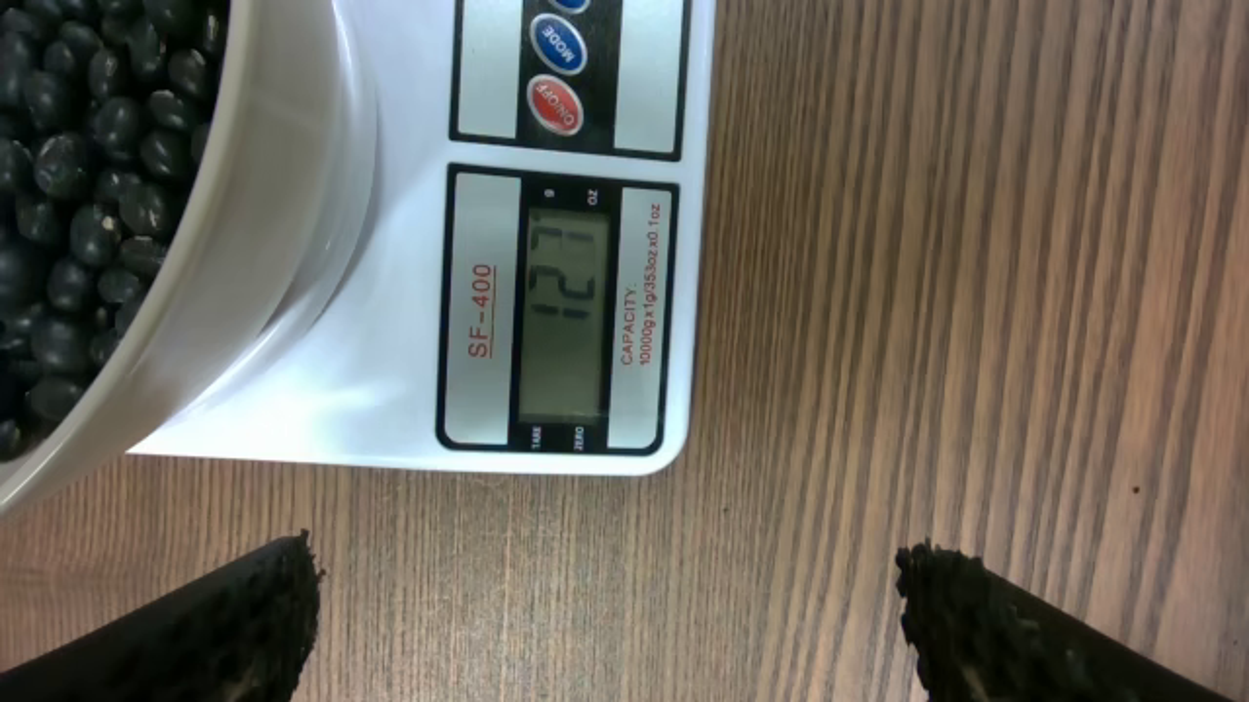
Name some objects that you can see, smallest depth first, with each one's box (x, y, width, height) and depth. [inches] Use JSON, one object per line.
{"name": "white bowl", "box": [0, 0, 377, 515], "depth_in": 3.4}
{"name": "black bean", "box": [23, 70, 57, 63], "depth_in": 4.2}
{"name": "black bean", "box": [33, 133, 61, 66], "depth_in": 4.2}
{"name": "black bean", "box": [121, 183, 60, 57], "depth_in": 4.2}
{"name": "black bean", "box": [92, 98, 52, 56], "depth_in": 4.3}
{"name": "black bean", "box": [16, 193, 50, 57], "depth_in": 4.3}
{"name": "black bean", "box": [119, 236, 49, 43], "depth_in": 4.3}
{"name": "black bean", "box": [70, 203, 55, 64], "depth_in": 4.3}
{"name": "black bean", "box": [94, 168, 48, 37], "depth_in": 4.3}
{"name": "black bean", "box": [141, 131, 54, 50], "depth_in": 4.3}
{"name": "black bean", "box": [88, 49, 43, 50], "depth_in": 4.3}
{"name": "black bean", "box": [47, 257, 49, 57], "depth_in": 4.3}
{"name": "black bean", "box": [146, 90, 57, 43], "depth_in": 4.3}
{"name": "black bean", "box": [98, 267, 48, 39], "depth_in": 4.4}
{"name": "black bean", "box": [29, 376, 57, 47], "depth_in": 4.4}
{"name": "black bean", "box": [127, 18, 43, 66], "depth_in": 4.4}
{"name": "black bean", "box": [90, 328, 31, 39], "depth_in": 4.4}
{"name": "black bean", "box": [168, 49, 49, 54], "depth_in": 4.4}
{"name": "white digital kitchen scale", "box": [135, 0, 579, 476], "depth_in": 6.0}

